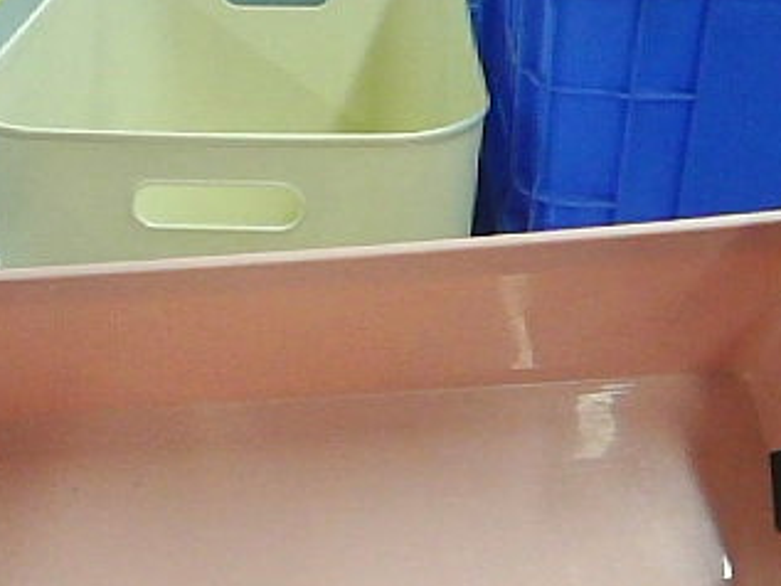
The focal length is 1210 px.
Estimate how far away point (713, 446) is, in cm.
46.2
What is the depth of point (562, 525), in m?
0.447
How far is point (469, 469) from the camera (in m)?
0.460
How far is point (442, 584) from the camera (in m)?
0.435
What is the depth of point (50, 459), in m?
0.469
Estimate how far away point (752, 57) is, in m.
0.544
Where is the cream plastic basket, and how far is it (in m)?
(121, 99), 0.881 m
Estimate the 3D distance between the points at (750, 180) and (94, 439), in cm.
32.3
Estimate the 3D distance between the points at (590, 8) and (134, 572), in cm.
30.6
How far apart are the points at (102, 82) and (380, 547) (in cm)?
50.4
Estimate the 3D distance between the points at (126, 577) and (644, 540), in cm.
18.9
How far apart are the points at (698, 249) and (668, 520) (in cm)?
10.7
